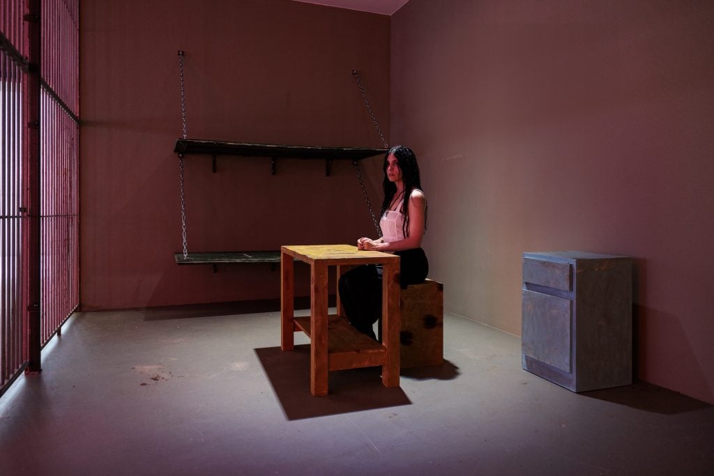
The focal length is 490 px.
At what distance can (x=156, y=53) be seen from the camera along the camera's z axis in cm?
525

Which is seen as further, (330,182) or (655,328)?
(330,182)

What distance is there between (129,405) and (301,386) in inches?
36.9

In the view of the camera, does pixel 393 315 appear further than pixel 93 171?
No

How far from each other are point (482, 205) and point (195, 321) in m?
2.92

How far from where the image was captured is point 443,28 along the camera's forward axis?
512cm

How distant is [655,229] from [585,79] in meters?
1.18

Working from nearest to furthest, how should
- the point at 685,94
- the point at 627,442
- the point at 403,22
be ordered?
the point at 627,442 < the point at 685,94 < the point at 403,22

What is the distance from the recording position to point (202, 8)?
5.39 metres

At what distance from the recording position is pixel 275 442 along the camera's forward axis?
85.3 inches

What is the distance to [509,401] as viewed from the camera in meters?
2.68

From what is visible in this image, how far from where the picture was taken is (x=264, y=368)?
324 cm

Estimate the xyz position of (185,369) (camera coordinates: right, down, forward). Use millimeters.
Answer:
(-1131, 866, 3207)

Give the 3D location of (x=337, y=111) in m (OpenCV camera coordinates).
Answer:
(-0.25, -1.57, 6.02)

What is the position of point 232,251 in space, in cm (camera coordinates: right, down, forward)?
(-142, 16, 552)

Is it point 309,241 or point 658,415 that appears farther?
point 309,241

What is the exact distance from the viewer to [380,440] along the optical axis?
86.3 inches

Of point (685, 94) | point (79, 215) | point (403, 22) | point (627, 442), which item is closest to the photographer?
point (627, 442)

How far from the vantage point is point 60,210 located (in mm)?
4180

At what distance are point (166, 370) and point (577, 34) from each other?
3.65 m

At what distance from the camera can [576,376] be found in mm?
2791

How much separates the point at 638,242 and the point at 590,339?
71cm

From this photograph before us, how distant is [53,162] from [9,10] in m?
1.47
